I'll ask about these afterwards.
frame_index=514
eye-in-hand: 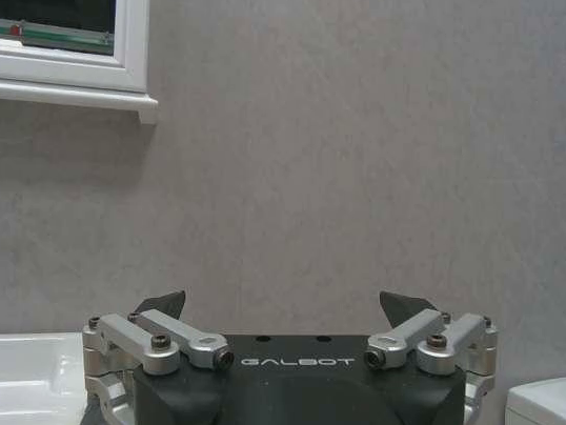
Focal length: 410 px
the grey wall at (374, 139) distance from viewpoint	857 millimeters
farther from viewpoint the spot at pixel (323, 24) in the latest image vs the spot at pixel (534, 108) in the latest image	the spot at pixel (534, 108) in the latest image
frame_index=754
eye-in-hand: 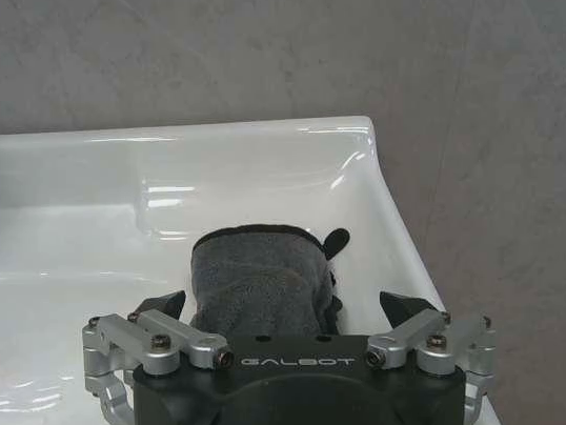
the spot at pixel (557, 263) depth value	536 millimeters
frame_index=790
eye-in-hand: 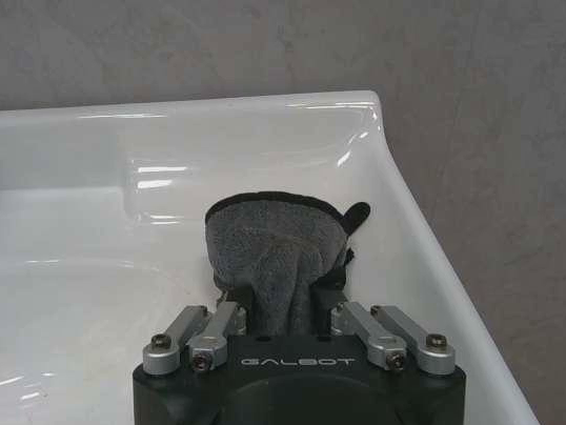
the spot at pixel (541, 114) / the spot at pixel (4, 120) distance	492 millimeters
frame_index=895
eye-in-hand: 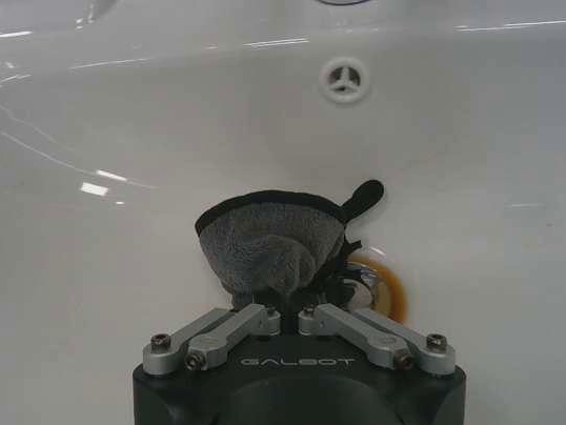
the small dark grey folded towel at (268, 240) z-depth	206 millimeters
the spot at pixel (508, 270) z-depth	250 millimeters
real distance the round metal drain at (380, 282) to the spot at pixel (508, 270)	75 millimeters
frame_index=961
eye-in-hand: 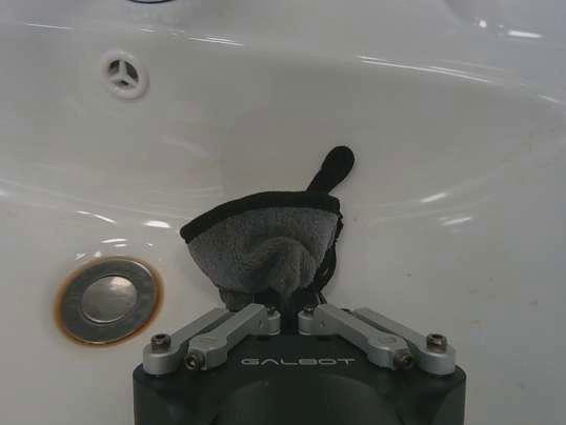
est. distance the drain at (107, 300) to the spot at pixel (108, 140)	102 millimeters
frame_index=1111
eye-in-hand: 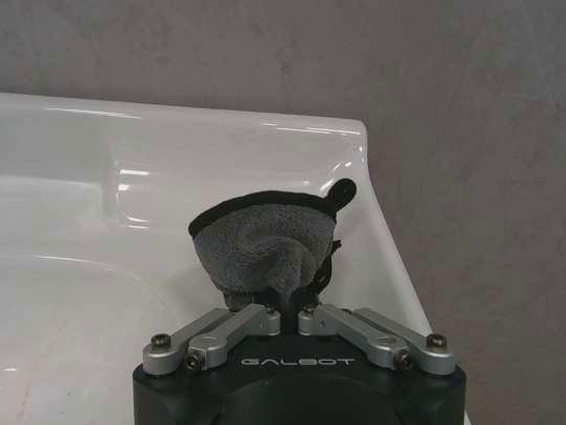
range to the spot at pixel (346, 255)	298 millimeters
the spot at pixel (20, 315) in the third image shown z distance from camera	274 millimeters
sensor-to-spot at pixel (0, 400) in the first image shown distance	576 millimeters
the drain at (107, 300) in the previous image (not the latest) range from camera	254 millimeters
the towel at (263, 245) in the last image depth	198 millimeters
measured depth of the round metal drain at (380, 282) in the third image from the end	269 millimeters
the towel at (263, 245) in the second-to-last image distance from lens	203 millimeters
